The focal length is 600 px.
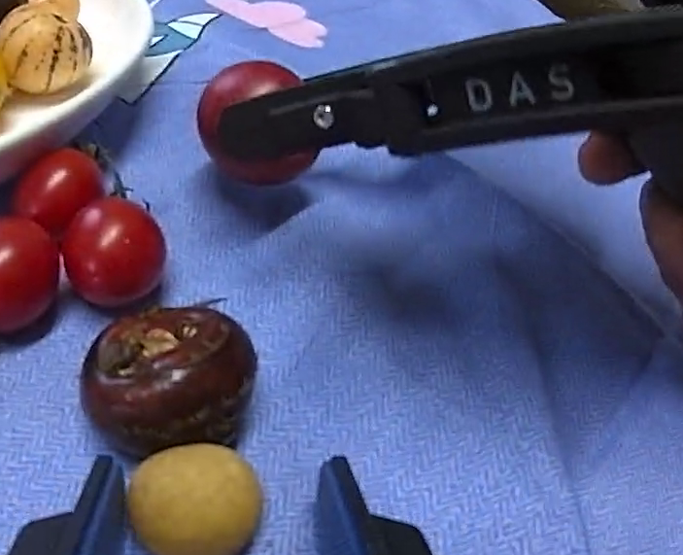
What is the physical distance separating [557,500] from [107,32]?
0.258 metres

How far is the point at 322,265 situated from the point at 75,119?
0.091 meters

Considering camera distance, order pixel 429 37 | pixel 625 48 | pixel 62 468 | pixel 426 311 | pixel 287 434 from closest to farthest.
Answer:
pixel 625 48
pixel 62 468
pixel 287 434
pixel 426 311
pixel 429 37

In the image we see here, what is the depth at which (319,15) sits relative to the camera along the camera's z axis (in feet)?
1.106

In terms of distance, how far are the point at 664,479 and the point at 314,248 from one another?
0.130m

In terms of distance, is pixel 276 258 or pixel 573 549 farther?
pixel 276 258

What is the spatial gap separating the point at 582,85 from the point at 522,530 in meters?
0.099

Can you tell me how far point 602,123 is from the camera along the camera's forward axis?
9.5cm

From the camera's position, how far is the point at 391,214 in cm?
20.8

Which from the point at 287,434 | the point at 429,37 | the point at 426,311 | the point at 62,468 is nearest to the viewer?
the point at 62,468

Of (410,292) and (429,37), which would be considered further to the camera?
(429,37)

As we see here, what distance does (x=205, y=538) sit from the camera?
0.106 m

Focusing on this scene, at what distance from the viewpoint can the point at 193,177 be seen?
0.205 metres

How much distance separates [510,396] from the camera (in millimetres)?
161

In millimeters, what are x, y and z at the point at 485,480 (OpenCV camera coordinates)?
(38, 49, 141)

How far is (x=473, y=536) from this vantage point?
13.0 cm

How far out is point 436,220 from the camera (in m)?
0.210

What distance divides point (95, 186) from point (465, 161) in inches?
5.84

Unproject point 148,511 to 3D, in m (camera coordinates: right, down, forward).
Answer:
(-0.036, 0.046, 0.105)

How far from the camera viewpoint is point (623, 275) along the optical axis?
8.38 inches

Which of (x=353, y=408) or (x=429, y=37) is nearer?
(x=353, y=408)

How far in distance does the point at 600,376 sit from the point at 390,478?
0.264 feet

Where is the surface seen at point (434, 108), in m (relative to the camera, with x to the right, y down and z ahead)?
(0.018, -0.031, 0.107)
